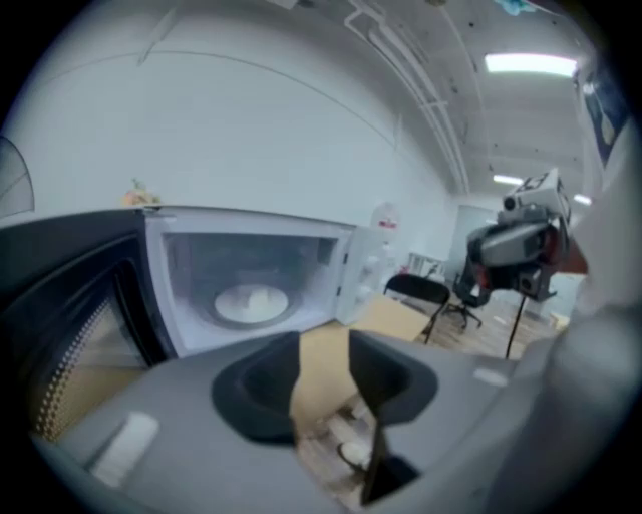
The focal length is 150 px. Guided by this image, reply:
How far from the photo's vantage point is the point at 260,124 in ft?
2.524

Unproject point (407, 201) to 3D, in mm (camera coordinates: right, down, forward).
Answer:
(1156, -757, 1864)

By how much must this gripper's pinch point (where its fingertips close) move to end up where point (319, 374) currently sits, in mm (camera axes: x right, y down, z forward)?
(-15, 150, 110)

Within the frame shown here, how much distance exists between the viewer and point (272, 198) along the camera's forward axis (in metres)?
0.944

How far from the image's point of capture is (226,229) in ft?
0.533

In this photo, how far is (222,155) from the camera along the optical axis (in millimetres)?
712

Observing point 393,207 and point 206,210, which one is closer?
point 206,210

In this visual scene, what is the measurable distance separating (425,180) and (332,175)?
201.5cm

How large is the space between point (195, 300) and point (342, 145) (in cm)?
144.3

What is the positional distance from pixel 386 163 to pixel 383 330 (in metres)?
1.782

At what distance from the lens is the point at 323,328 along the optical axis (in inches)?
13.26

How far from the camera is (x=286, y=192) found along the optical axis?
0.984 m

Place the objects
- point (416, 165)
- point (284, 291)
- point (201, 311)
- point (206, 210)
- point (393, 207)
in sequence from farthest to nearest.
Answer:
point (416, 165) > point (393, 207) > point (284, 291) > point (201, 311) > point (206, 210)

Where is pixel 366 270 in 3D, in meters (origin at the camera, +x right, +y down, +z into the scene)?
(0.094, 0.032, 0.325)

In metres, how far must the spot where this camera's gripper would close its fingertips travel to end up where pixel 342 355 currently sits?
0.214

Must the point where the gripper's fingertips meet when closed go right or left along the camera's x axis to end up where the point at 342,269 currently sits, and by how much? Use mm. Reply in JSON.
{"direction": "right", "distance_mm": 33}

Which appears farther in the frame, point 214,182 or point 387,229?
point 387,229

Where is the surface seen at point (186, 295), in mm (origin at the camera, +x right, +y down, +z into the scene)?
(-298, 86, 255)

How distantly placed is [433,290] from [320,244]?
2.645 ft

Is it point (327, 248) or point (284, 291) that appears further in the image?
point (284, 291)

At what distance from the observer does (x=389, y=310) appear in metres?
0.452

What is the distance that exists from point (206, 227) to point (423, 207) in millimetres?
2846

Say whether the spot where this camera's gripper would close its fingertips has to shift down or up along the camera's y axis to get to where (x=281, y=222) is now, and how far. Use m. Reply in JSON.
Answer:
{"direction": "up", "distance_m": 0.101}

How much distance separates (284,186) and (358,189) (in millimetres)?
712

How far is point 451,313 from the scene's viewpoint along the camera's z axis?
1.718m

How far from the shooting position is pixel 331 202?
119.7 centimetres

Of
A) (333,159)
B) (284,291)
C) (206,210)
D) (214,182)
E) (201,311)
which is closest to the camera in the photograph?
(206,210)
